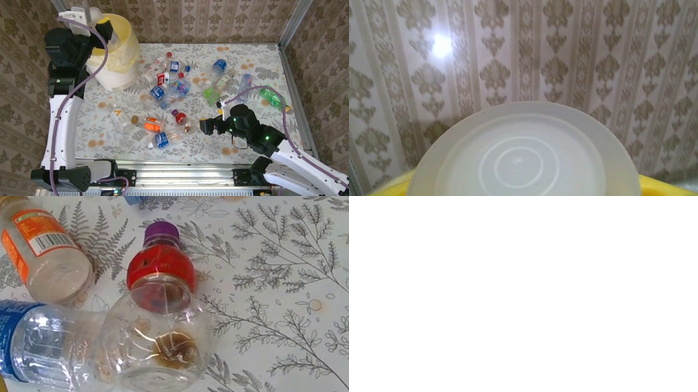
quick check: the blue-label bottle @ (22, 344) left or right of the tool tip left
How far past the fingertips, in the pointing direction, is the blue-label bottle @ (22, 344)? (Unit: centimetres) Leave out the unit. 13.9
